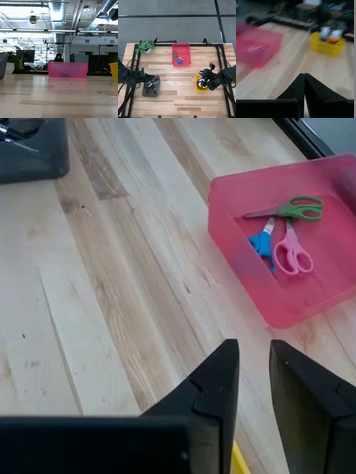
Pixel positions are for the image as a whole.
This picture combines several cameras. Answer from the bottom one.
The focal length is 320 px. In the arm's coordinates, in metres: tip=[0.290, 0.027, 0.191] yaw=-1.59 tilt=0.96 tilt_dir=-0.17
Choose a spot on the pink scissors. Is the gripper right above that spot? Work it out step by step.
Pink scissors: pixel (292, 256)
Spot straight below the gripper: (187, 448)
Offset right in the picture ≈ 0.118 m
Offset up in the picture ≈ 0.226 m
Picture right, in the arm's axes = (cos(yaw), sin(yaw)) = (cos(-1.59), sin(-1.59)) = (-0.019, -1.000)
Picture up, in the arm's axes = (-sin(yaw), cos(yaw)) = (1.000, -0.019)
Move = offset right × picture right + offset up × picture up = 0.118 × (-0.019, -1.000) + 0.226 × (1.000, -0.019) = (0.224, -0.122) m
New position = tip + move = (0.290, 0.027) + (0.224, -0.122) = (0.514, -0.095) m
Distance to move = √(0.224² + (-0.122)²) = 0.255 m
Lined up (within 0.02 m)? 0.255 ≥ 0.02, so no
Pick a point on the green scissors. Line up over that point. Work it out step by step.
Green scissors: pixel (289, 211)
Spot straight below the gripper: (187, 448)
Offset right in the picture ≈ 0.121 m
Offset up in the picture ≈ 0.308 m
Picture right, in the arm's axes = (cos(yaw), sin(yaw)) = (cos(-1.59), sin(-1.59)) = (-0.019, -1.000)
Picture up, in the arm's axes = (-sin(yaw), cos(yaw)) = (1.000, -0.019)
Move = offset right × picture right + offset up × picture up = 0.121 × (-0.019, -1.000) + 0.308 × (1.000, -0.019) = (0.306, -0.127) m
New position = tip + move = (0.290, 0.027) + (0.306, -0.127) = (0.596, -0.100) m
Distance to move = √(0.306² + (-0.127)²) = 0.331 m
Lined up before the move (within 0.02 m)? 0.331 ≥ 0.02, so no
